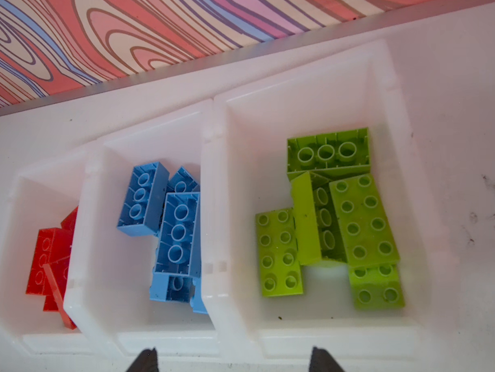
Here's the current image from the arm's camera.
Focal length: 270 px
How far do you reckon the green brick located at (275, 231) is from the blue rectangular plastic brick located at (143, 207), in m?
~0.120m
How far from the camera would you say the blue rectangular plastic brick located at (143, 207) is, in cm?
About 24.8cm from the camera.
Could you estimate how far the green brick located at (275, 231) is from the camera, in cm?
It's about 21.8cm away.
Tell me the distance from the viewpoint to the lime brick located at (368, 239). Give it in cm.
Its depth is about 18.8cm.
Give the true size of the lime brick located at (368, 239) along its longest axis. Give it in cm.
It's 6.3cm long.
